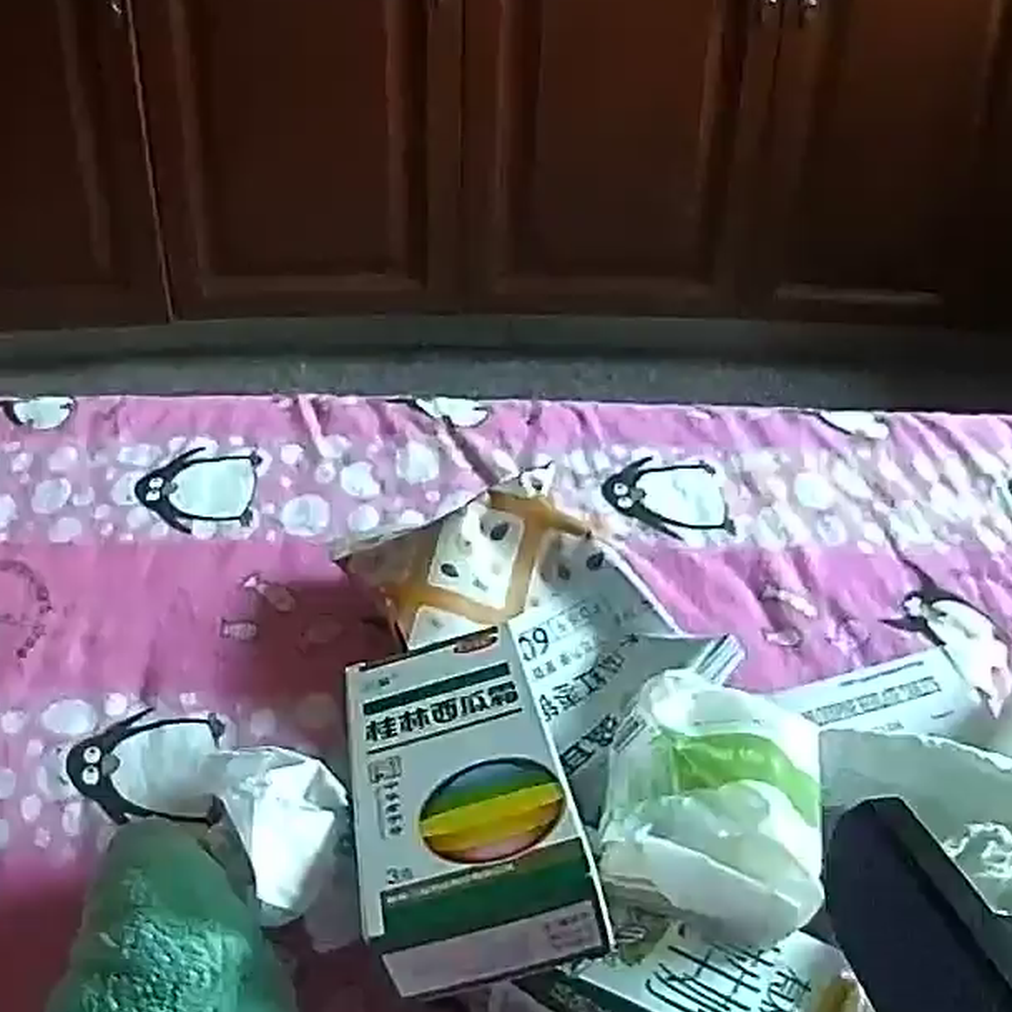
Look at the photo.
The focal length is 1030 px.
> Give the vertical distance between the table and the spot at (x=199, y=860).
1.9 in
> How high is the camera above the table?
10.2 in
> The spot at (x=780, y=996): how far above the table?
1.4 in
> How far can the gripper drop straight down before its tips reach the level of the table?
5.8 in
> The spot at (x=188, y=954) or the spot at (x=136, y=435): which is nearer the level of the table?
The spot at (x=136, y=435)
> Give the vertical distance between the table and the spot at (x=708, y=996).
1.4 in
